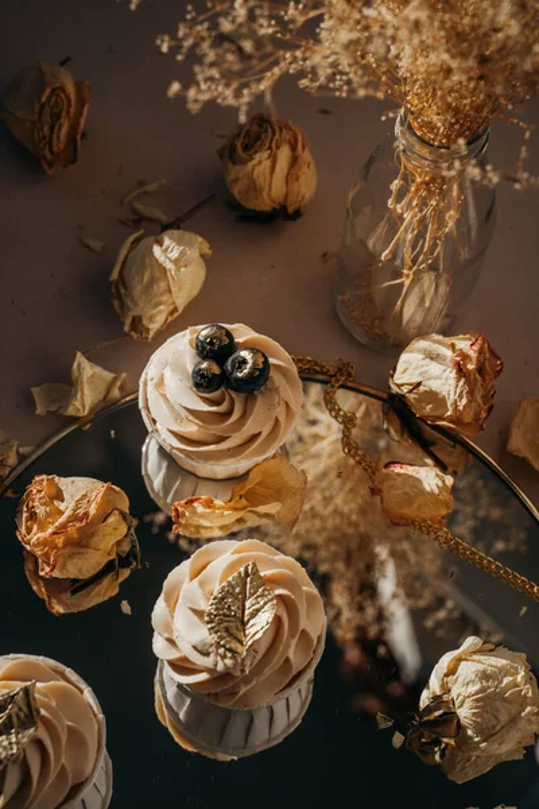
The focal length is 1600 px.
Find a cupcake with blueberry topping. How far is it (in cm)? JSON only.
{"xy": [220, 399], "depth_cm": 63.5}
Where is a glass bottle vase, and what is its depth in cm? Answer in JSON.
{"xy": [414, 239], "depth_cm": 69.4}
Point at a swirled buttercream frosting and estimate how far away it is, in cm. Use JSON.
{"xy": [266, 651], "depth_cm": 59.3}
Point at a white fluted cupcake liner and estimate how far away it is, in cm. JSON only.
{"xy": [232, 722], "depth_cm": 62.0}
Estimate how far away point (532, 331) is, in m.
0.767
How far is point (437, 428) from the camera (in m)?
0.706
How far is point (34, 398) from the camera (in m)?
0.720
